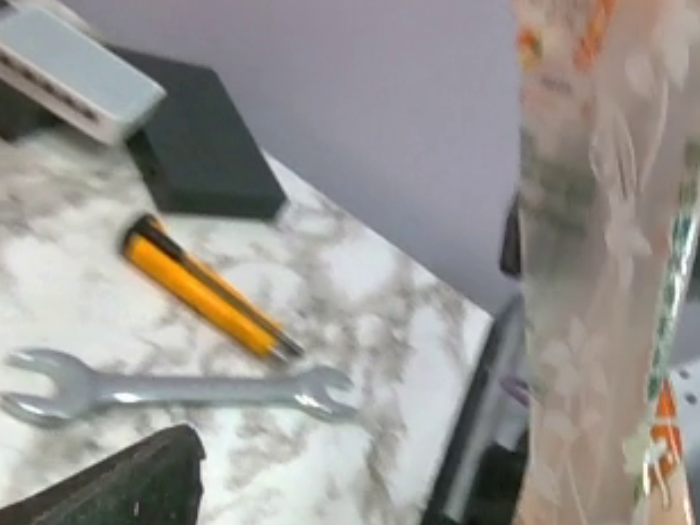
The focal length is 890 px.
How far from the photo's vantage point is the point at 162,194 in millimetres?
666

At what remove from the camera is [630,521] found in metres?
0.153

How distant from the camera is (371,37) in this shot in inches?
29.80

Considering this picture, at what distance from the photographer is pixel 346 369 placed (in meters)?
0.649

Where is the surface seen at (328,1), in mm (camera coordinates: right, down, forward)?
(-15, -211, 755)

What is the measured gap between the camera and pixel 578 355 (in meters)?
0.151

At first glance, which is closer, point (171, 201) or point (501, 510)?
point (501, 510)

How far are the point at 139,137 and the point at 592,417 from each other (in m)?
0.581

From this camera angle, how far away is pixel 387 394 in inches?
25.68

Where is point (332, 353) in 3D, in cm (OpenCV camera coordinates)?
(-1.1, 6.6, 65.5)

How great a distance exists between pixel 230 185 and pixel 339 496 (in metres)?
0.254

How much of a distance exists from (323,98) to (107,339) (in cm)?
32.3

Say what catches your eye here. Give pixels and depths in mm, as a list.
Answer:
- steel wrench (169, 389): 547 mm
- orange pen (203, 287): 611 mm
- bottle (646, 237): 143 mm

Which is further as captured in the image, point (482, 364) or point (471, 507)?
point (482, 364)

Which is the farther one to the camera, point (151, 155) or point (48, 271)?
point (151, 155)

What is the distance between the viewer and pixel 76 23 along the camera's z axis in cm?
79.3

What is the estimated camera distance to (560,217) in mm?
153

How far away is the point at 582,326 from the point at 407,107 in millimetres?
640
